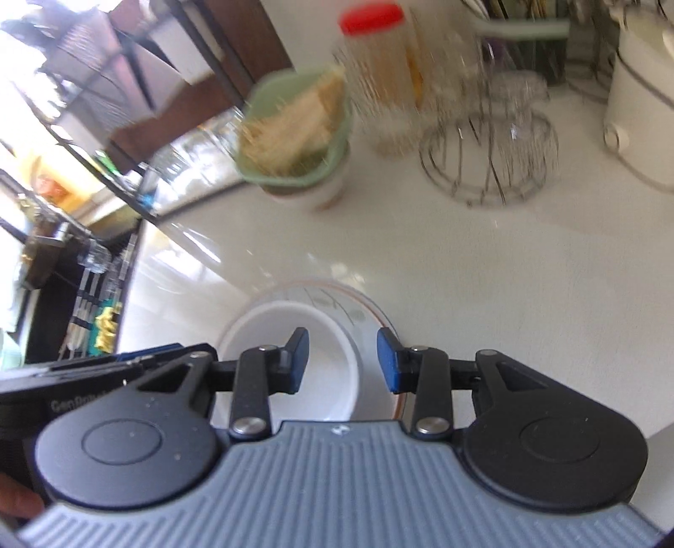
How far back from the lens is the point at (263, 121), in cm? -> Depth: 33.8 cm.
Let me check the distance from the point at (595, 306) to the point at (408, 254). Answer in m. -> Just about 0.214 m.
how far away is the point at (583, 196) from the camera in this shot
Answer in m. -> Depth: 0.287 m.
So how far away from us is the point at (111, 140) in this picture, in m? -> Roughly 0.411 m.
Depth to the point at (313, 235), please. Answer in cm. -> It's 38.2 cm away.
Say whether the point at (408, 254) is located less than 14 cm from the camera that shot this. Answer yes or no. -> No.
